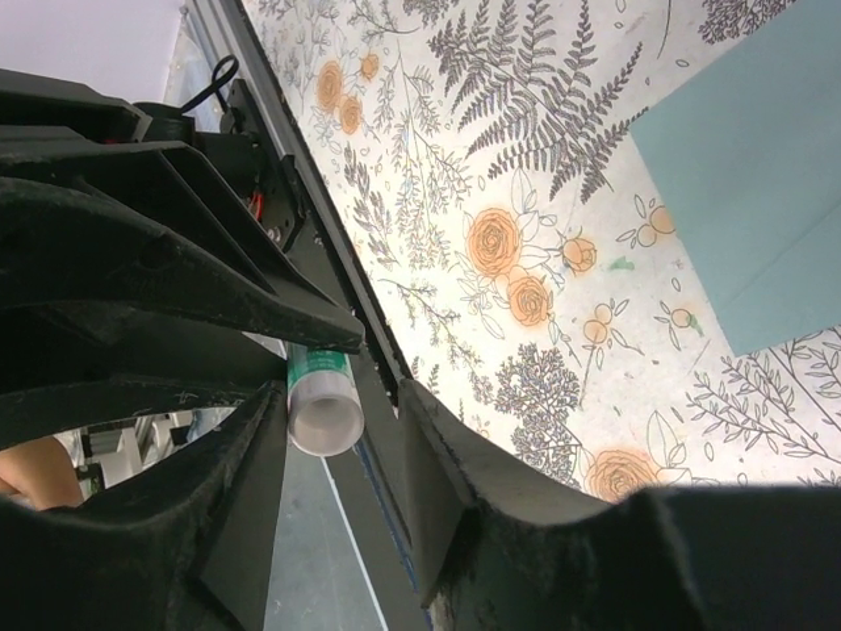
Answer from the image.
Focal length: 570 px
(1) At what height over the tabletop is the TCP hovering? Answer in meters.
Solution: The drop is 0.174 m.
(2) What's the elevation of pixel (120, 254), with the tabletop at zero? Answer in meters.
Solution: Its height is 0.228 m.
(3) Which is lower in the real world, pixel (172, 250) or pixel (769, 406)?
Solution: Pixel (769, 406) is lower.
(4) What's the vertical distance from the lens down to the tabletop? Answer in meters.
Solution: It's 0.253 m up.
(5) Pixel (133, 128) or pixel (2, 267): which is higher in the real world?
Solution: It's pixel (2, 267).
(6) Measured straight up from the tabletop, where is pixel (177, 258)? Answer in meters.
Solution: It's 0.216 m up.
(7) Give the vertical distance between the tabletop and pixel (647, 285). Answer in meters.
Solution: It's 0.000 m up.
